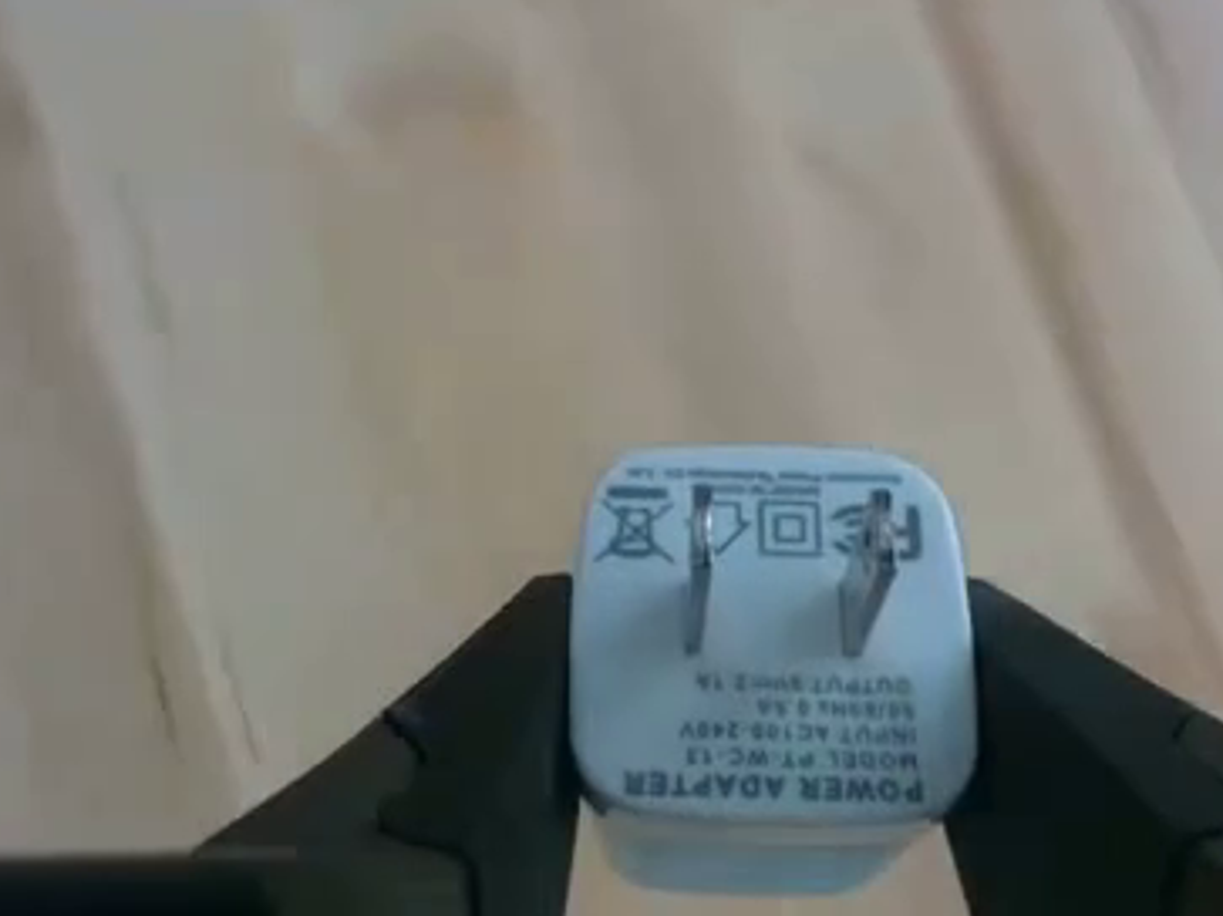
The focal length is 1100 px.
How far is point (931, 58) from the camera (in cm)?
22.6
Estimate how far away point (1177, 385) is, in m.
0.23
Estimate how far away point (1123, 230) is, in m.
0.23
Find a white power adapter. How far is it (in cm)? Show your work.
Position in the image: (763, 577)
Edges: (571, 670), (971, 670)
Size in the image = 971 - 571 = 400 px
Physical size ≈ 3.2 cm
Depth = focal length × physical size / size in the image = 1100 × 3.2 / 400 = 8.8 cm
